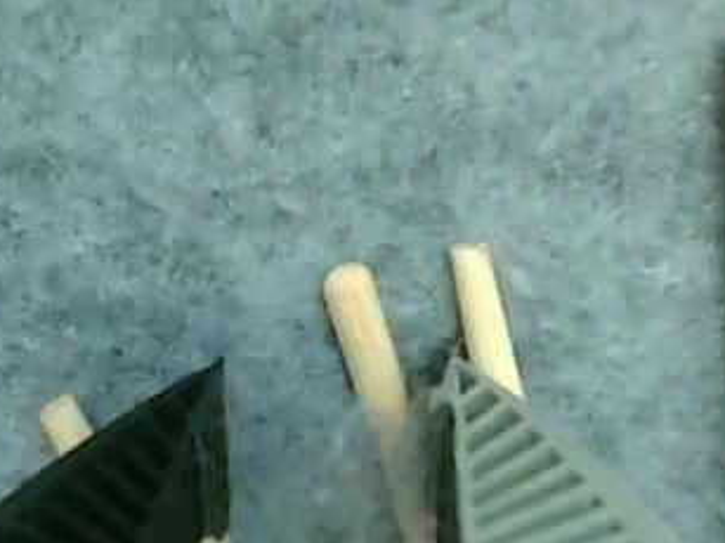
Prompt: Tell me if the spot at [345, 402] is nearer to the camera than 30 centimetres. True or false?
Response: True

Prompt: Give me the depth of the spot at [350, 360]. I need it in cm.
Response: 12.2

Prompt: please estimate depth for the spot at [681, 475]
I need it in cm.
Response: 13.1

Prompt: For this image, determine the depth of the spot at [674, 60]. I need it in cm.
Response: 11.7

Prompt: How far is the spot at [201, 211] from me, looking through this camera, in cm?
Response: 11.7

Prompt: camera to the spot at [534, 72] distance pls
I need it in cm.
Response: 11.6

